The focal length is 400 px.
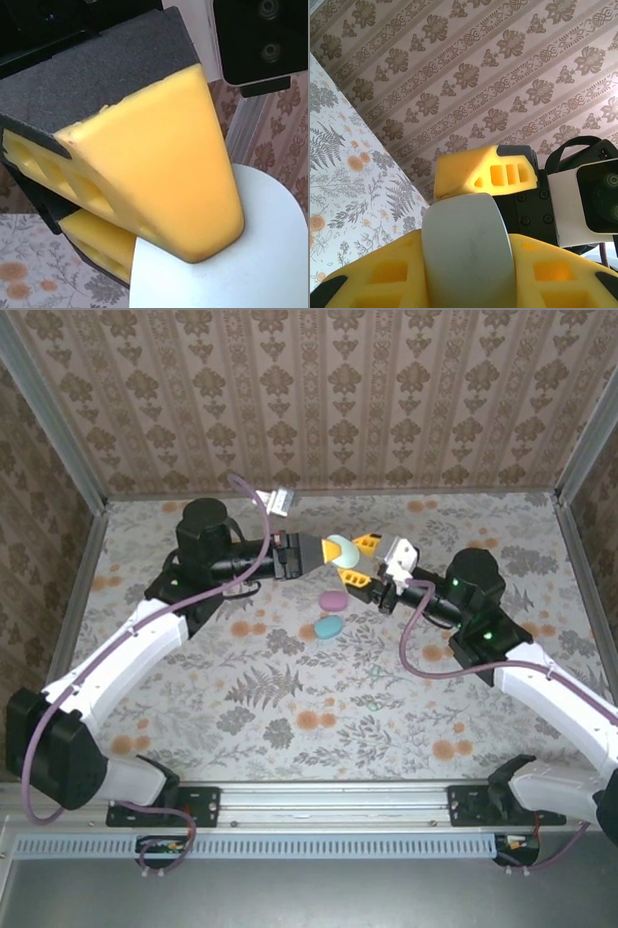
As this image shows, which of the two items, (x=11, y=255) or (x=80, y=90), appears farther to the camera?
(x=11, y=255)

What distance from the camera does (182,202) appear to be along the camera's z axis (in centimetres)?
8.0

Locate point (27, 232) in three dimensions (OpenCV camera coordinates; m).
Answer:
(-0.199, 0.126, 0.666)

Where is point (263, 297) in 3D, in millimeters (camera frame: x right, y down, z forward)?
(22, 29, 75)

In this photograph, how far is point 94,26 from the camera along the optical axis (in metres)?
0.12

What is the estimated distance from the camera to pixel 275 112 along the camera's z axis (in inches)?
31.94

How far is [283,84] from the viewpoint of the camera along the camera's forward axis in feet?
0.56

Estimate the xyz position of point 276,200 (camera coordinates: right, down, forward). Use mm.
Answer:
(28, 11, 89)

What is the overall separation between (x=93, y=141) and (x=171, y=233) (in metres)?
0.02

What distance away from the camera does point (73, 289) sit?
571mm

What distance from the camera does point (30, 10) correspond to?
0.380 ft

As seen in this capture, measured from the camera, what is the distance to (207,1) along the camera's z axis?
5.66 inches

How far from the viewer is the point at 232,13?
0.14m

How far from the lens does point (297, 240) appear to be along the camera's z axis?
0.08m

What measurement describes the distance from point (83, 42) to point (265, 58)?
0.238ft

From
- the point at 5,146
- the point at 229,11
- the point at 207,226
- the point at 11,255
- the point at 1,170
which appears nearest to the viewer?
the point at 207,226

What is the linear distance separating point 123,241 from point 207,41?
84 millimetres

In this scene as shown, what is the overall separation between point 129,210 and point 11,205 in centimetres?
74.8

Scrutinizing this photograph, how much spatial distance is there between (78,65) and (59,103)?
0.047 feet

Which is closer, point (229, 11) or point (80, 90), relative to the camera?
point (80, 90)

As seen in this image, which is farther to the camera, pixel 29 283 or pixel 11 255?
pixel 11 255

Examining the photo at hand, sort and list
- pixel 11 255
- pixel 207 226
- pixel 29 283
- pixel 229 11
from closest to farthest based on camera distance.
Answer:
1. pixel 207 226
2. pixel 229 11
3. pixel 29 283
4. pixel 11 255

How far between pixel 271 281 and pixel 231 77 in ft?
0.32
